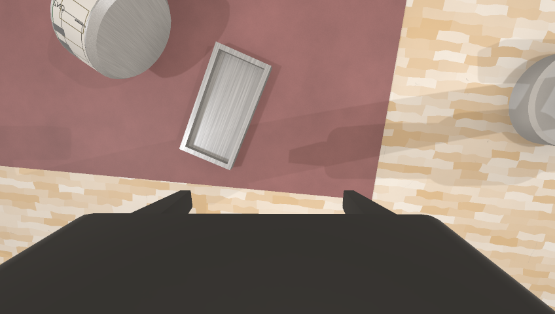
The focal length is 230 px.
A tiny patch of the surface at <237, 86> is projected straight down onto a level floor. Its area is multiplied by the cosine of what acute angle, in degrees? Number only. 0
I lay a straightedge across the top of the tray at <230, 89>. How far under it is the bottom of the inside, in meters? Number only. 0.008
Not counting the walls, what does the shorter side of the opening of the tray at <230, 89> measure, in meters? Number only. 0.048
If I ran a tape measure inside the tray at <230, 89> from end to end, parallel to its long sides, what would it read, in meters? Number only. 0.104
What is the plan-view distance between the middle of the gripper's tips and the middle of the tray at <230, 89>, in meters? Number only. 0.080
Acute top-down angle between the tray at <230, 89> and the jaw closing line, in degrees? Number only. 67
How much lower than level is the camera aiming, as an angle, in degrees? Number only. 79
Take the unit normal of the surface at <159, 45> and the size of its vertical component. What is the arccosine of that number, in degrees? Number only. 90
